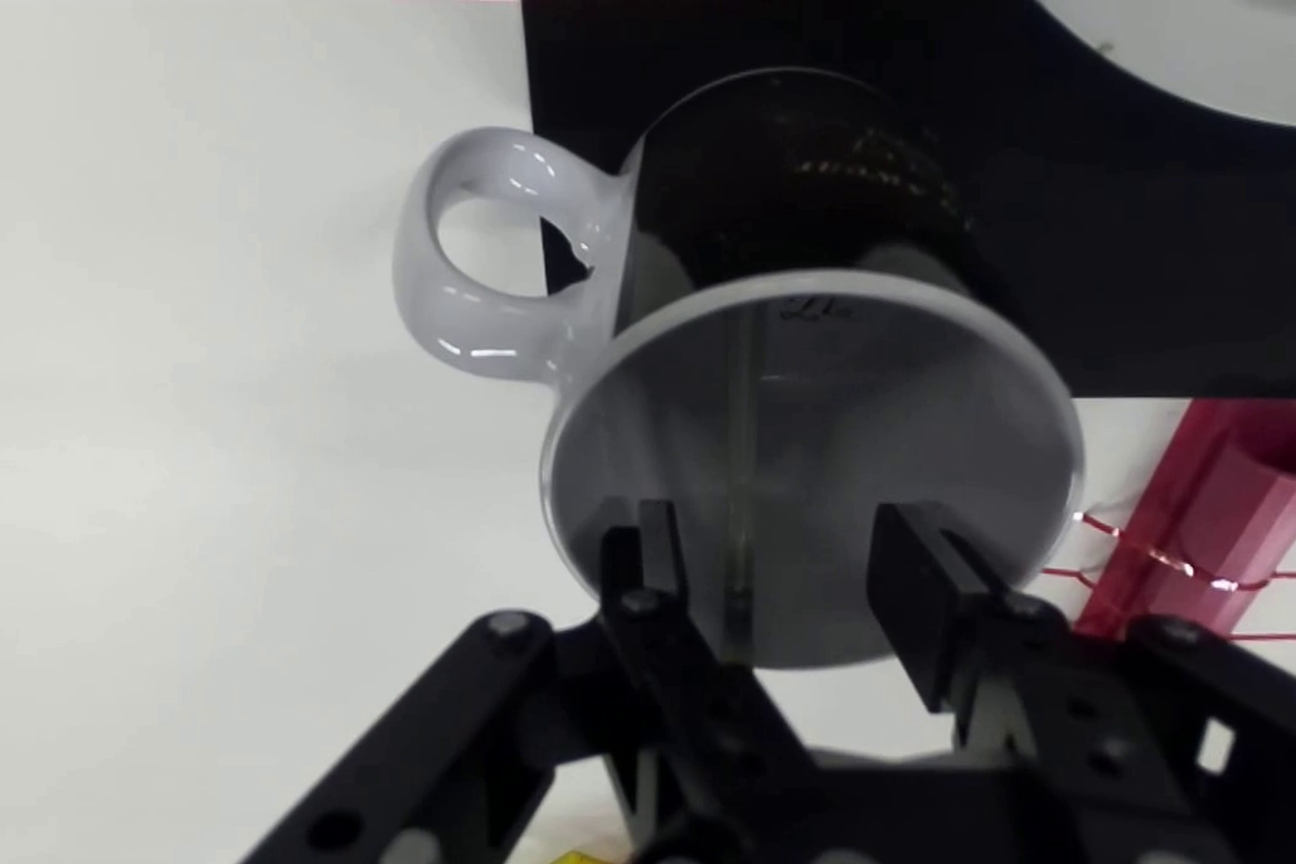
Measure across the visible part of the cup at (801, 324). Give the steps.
Physical size ≈ 8.2 cm
Edges: (540, 468), (969, 232)
Size in the image = √((969 − 540)² + (468 − 232)²) = 490 px
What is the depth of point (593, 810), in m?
0.41
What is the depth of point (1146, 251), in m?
0.22
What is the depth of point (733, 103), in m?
0.18
